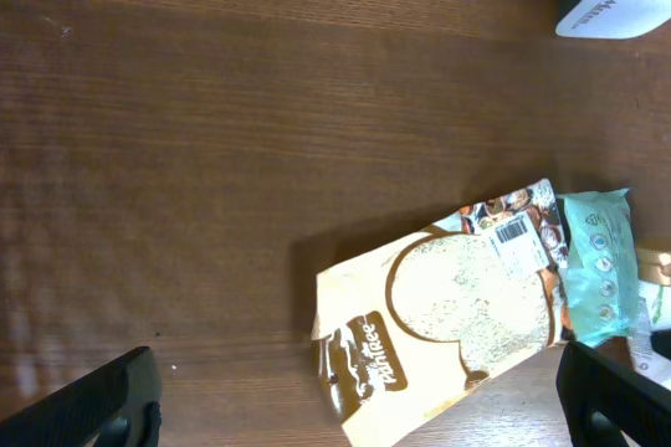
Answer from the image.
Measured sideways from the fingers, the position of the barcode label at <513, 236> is 12.5 cm right.
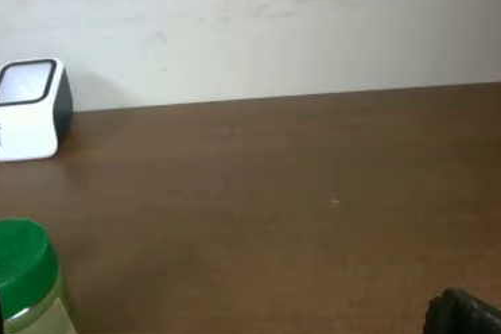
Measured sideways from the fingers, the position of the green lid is 12.0 cm left.
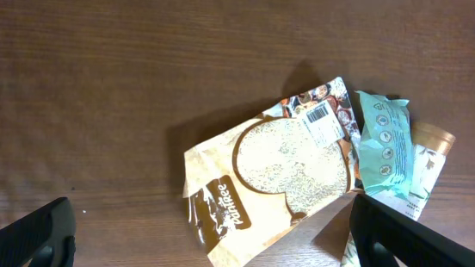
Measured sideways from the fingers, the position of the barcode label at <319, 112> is 12.5 cm right.
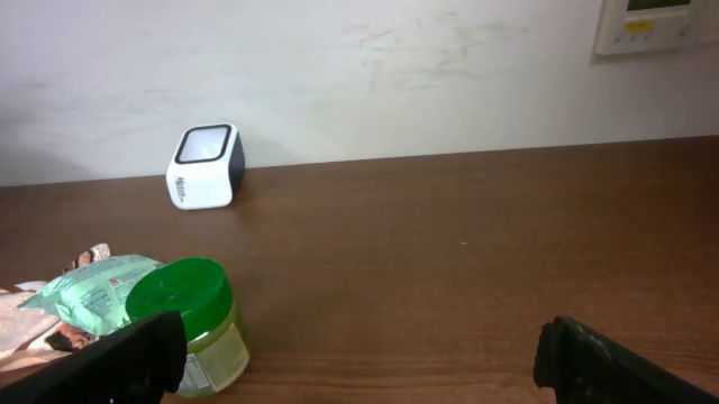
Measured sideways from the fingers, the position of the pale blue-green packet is 21.9 cm left.
